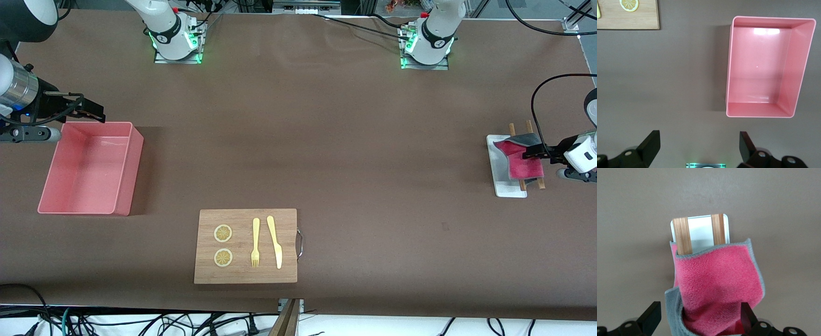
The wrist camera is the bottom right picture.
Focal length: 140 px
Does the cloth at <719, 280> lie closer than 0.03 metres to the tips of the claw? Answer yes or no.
no
